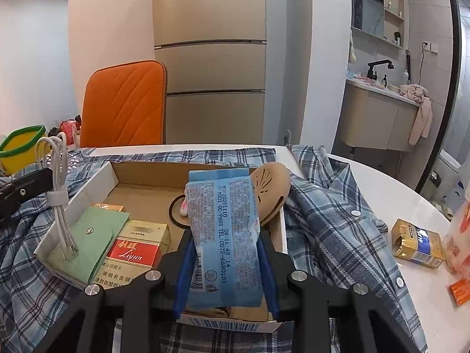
the blue tissue pack span across ... 0.035 m
farther from viewpoint the cardboard box vs the blue tissue pack ... the cardboard box
